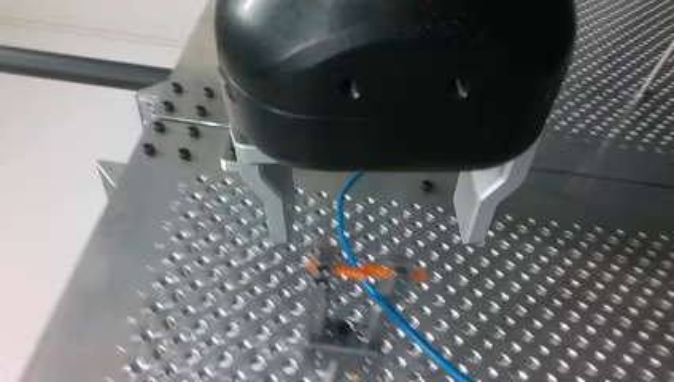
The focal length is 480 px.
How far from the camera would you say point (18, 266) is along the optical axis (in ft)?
3.43

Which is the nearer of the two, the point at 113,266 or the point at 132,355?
the point at 132,355

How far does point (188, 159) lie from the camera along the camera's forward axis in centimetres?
41.1

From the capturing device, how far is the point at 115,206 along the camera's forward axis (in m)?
0.37

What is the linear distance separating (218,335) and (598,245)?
1.025 ft

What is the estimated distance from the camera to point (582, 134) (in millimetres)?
513

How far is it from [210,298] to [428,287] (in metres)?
0.15

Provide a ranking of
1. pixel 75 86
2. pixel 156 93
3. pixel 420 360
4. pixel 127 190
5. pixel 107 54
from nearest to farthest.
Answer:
pixel 420 360 < pixel 127 190 < pixel 156 93 < pixel 75 86 < pixel 107 54

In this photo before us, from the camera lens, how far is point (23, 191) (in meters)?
1.18

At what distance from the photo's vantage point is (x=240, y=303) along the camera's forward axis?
1.077 ft

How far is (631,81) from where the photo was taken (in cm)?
60.3

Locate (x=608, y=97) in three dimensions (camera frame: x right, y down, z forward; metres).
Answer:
(0.312, -0.127, 0.570)

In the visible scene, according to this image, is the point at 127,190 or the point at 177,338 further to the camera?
the point at 127,190

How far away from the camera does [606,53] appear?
0.65 metres

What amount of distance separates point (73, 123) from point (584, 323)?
1405 mm

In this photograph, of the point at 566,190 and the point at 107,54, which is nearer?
the point at 566,190

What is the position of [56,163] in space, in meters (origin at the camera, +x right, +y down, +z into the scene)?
(-0.740, -0.111, 1.254)

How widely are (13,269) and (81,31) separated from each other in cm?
101.3

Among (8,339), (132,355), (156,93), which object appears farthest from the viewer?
(8,339)

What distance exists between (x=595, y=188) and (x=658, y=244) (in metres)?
0.07

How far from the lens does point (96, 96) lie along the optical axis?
1.45 metres

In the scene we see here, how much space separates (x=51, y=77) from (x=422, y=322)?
47.7 centimetres

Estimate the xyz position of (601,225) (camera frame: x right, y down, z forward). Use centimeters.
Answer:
(22.6, 1.7, 42.3)
